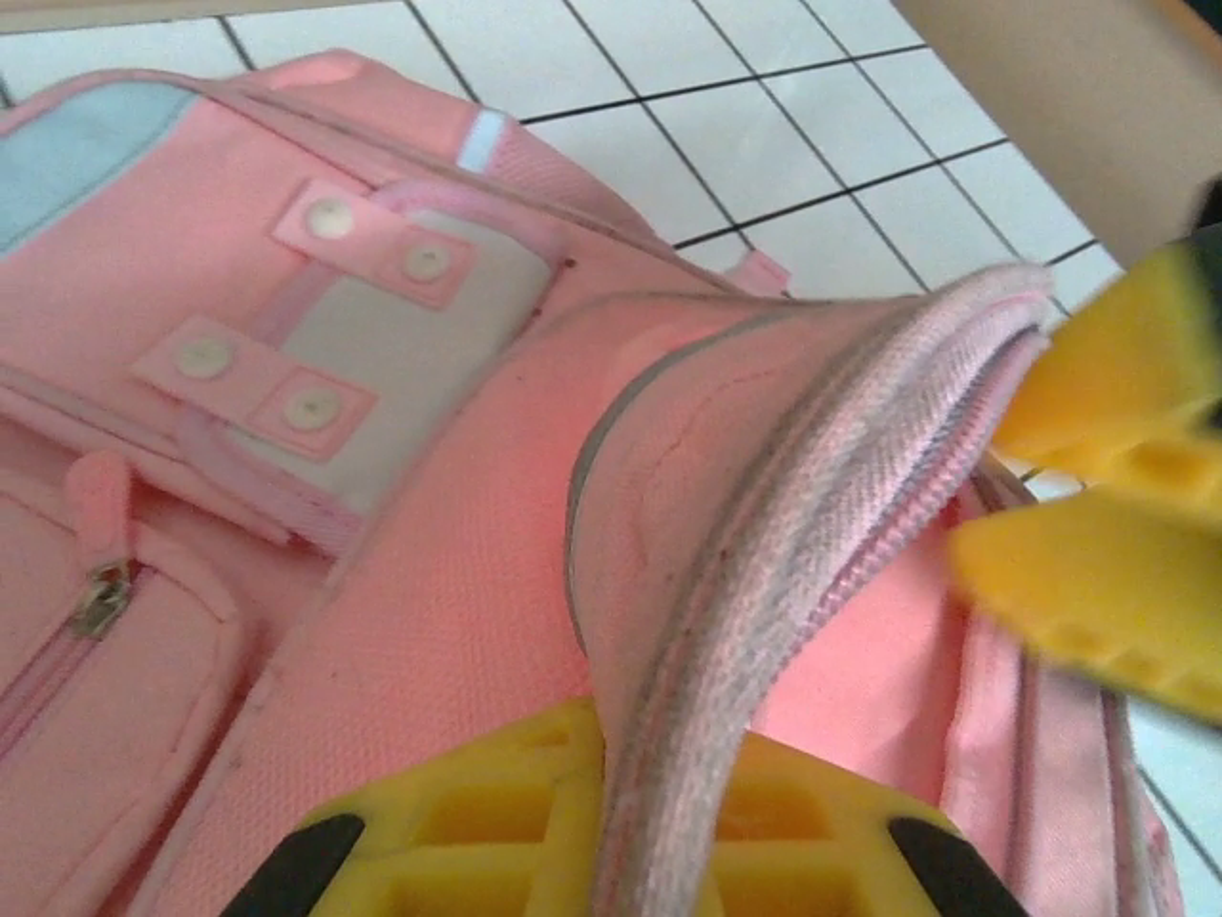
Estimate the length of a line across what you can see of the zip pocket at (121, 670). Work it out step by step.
Actual size: about 10.4 cm
Opposite edges: (121, 459), (121, 879)
Size in pixels = 879 - 459 = 420 px
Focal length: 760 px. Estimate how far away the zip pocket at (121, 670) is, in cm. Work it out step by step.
Distance from the camera = focal length * actual size / size in pixels = 760 * 10.4 / 420 = 18.8 cm
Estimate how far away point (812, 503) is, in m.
0.064
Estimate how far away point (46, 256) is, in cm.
22.6
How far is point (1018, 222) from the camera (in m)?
0.521
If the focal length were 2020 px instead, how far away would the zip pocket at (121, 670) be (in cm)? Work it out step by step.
Distance from the camera = focal length * actual size / size in pixels = 2020 * 10.4 / 420 = 50.0 cm
